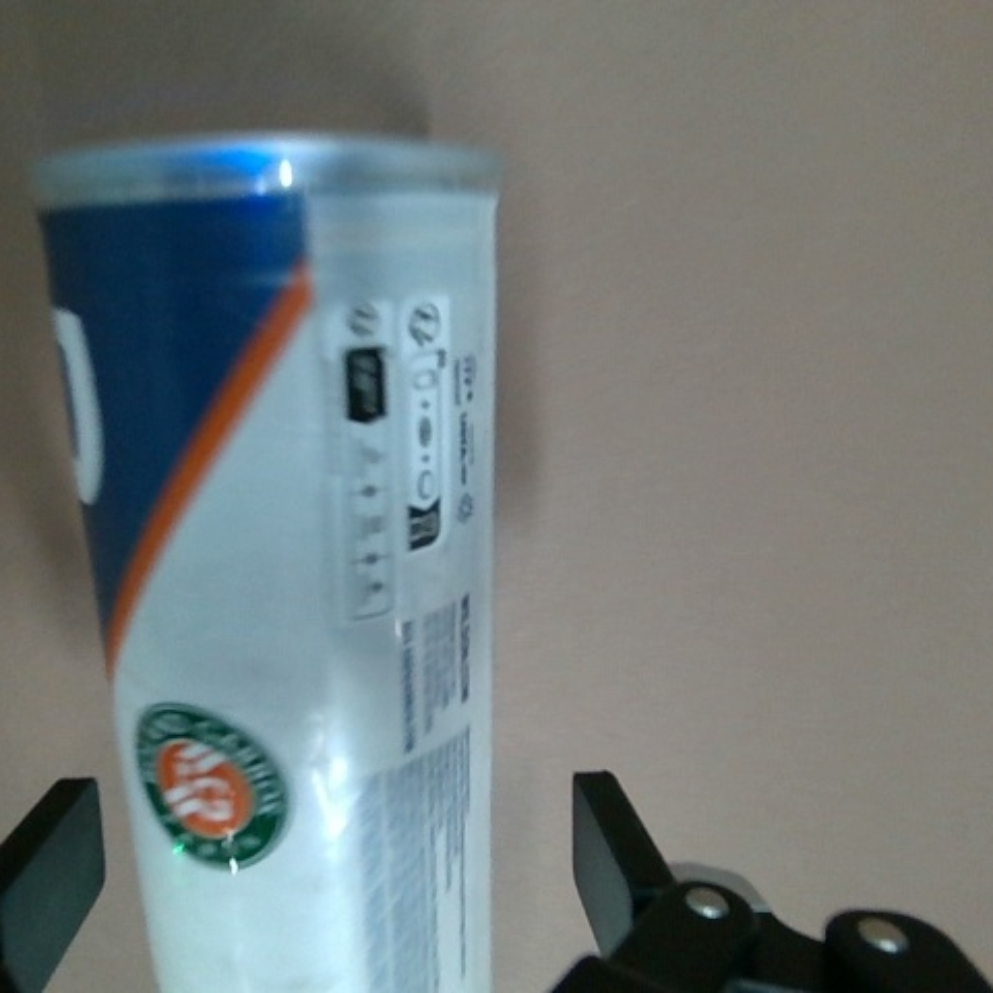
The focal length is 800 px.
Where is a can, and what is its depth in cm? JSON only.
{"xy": [274, 305], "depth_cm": 11.3}
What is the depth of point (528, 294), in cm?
17.4
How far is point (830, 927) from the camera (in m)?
0.101
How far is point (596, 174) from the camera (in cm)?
16.9
